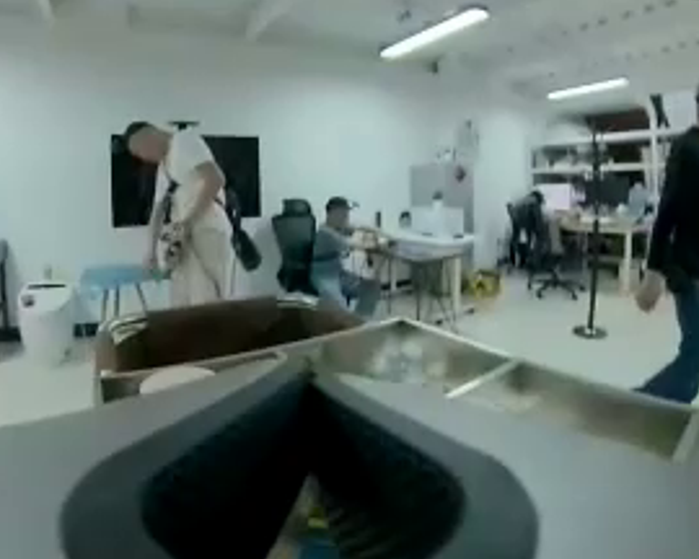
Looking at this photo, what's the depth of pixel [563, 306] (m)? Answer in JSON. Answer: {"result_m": 3.758}
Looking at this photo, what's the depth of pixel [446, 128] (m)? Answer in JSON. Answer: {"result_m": 4.446}
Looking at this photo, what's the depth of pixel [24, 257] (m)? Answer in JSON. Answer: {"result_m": 2.578}
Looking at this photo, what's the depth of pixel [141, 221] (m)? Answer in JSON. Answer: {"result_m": 2.775}
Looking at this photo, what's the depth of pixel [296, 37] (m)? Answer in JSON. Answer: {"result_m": 3.311}
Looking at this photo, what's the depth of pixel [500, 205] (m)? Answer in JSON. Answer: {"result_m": 4.961}
